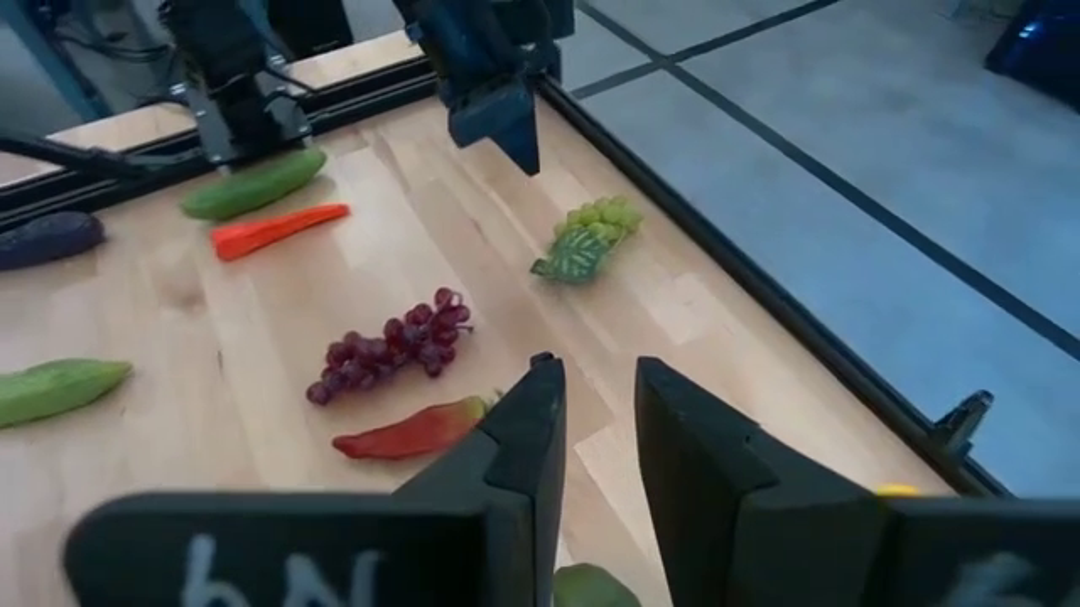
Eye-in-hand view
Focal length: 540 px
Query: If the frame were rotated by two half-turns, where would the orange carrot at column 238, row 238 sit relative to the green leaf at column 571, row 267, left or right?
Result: Left.
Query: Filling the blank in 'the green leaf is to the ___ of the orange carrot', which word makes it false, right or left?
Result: Left.
